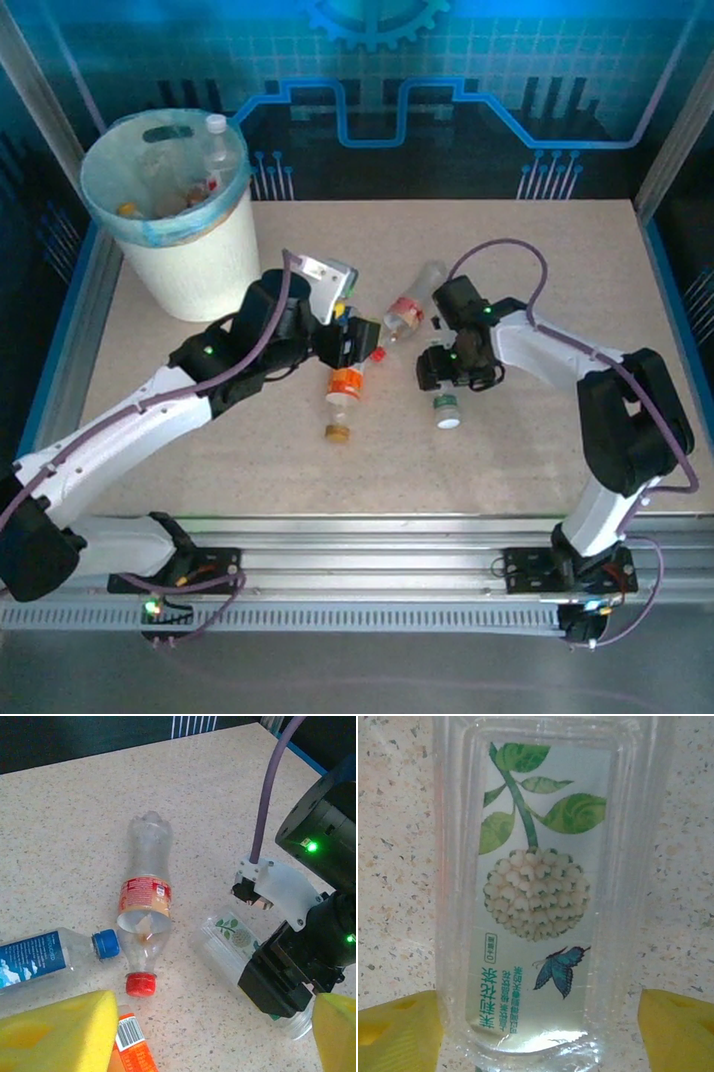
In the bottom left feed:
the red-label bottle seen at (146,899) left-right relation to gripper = Left.
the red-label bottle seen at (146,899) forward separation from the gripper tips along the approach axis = 23.0 centimetres.
